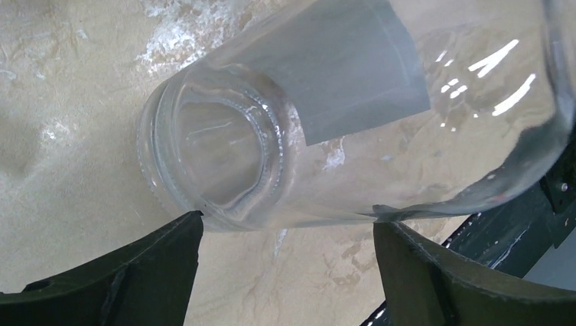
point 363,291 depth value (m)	0.281
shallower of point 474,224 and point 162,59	point 162,59
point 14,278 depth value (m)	0.188
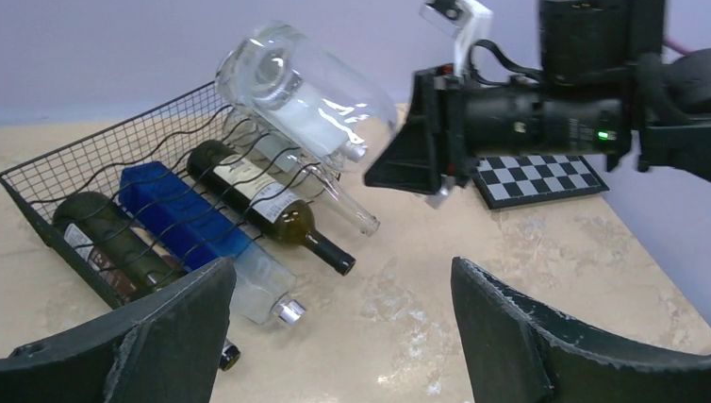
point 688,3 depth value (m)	0.694
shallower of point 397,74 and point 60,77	point 60,77
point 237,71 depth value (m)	0.378
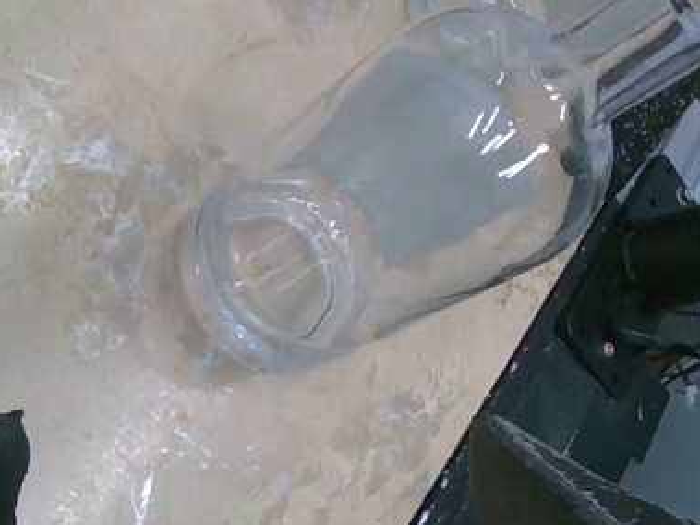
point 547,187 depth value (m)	0.250
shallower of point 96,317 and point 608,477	point 96,317
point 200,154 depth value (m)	0.376
